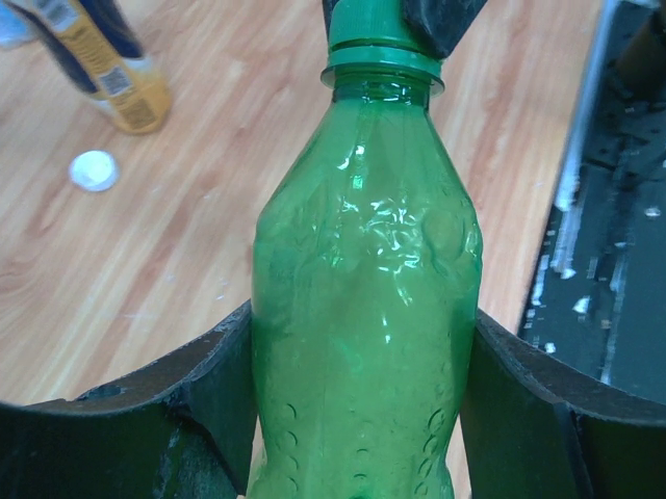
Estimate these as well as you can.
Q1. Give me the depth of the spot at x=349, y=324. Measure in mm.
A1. About 97 mm

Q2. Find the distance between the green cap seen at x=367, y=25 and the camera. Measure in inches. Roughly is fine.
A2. About 4 in

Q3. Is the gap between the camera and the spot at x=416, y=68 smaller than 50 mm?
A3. No

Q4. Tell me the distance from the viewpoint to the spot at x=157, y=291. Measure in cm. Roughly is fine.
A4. About 33 cm

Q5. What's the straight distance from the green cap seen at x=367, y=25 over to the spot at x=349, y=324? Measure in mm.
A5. About 67 mm

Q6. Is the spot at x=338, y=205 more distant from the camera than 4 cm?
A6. Yes

